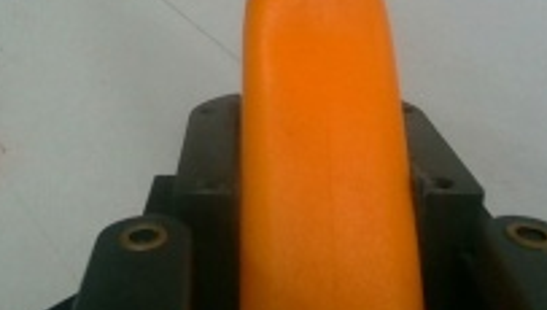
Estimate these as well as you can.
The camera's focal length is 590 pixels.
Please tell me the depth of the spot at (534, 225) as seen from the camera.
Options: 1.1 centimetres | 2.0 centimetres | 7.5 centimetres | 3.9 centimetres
7.5 centimetres
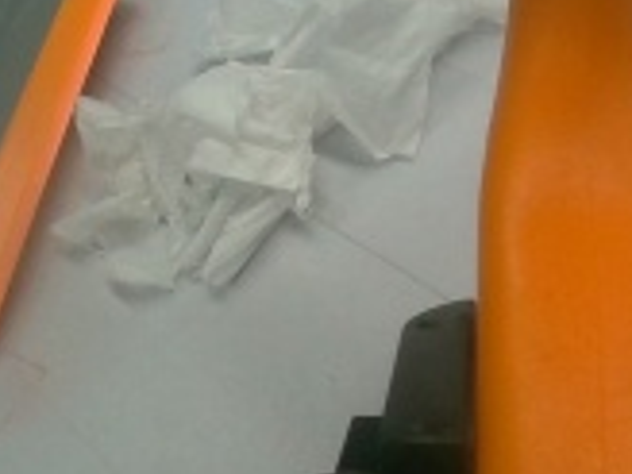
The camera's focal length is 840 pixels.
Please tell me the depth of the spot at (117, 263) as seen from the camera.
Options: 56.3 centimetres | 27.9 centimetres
27.9 centimetres
